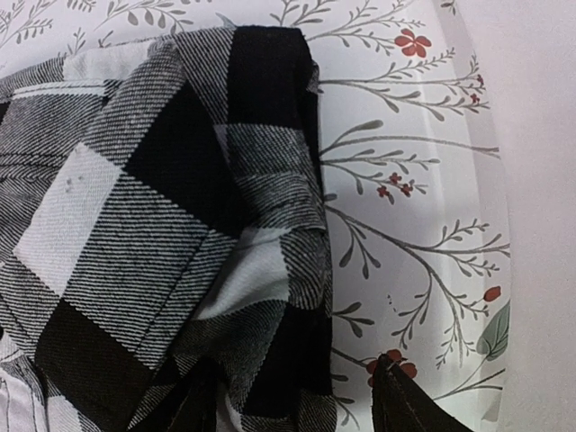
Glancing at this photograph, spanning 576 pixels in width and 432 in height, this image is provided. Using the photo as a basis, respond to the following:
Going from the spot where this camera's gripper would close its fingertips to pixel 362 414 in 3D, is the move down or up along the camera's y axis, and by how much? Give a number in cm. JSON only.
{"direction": "down", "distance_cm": 2.5}

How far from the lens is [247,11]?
4.13 inches

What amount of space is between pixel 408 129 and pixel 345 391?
0.099m

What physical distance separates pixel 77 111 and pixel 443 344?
144 mm

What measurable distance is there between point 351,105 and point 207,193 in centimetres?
6.5

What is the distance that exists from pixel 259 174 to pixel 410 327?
0.077 metres

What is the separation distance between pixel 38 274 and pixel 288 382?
7.0cm

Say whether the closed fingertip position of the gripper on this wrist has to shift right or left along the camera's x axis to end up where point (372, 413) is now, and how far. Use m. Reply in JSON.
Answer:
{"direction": "right", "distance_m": 0.031}

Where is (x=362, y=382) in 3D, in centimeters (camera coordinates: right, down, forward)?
(2.7, 6.2, 10.0)

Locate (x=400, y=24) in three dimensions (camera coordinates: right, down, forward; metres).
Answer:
(0.044, -0.076, 0.102)

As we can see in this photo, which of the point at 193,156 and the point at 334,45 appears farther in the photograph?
the point at 334,45

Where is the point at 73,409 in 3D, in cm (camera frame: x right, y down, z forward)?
(-7.0, 6.3, 6.8)

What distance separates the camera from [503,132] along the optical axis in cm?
7.5

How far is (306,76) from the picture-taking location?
0.082m

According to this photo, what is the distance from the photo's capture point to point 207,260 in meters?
0.063

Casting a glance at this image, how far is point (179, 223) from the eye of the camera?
0.202ft

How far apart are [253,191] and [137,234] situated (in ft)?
0.092

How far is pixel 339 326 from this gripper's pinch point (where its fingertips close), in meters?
0.022

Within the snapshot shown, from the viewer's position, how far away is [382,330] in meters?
0.100

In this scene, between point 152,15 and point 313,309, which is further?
point 152,15

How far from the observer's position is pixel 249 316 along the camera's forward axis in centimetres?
7.1

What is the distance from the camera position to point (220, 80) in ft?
0.239

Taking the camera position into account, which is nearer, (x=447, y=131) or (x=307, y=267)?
(x=307, y=267)

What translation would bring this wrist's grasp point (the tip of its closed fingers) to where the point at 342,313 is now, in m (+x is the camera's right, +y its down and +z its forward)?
(0.017, -0.018, 0.008)

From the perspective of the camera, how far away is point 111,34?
108 millimetres
